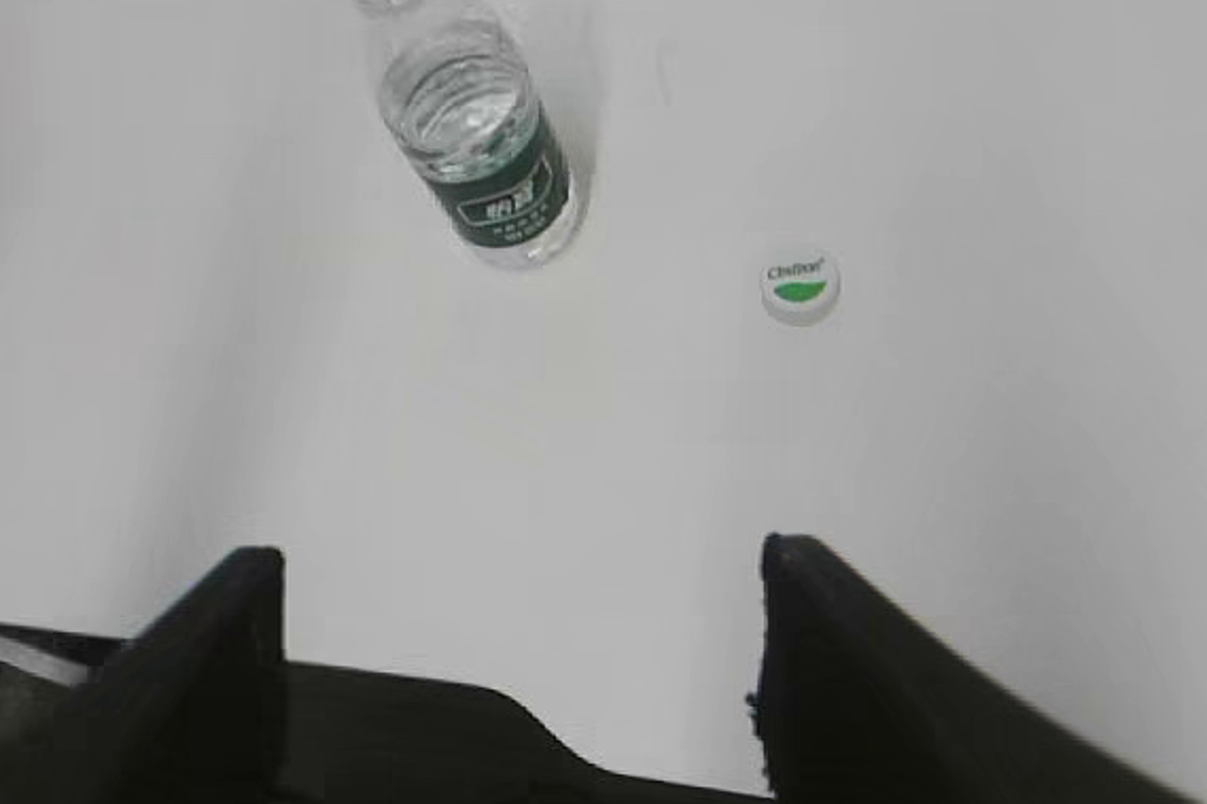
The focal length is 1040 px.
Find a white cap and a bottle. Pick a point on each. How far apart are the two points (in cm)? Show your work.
White cap: at (798, 274), depth: about 43.6 cm
Bottle: at (459, 105), depth: about 38.5 cm
Offset across the image: about 14.9 cm
Depth offset = 43.6 - 38.5 = 5.1 cm
Total distance = sqrt(offset across the image^2 + depth offset^2) = sqrt(14.9^2 + 5.1^2) = 15.7 cm
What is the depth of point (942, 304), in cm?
42.5
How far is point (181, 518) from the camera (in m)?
0.478
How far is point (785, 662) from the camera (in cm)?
10.8
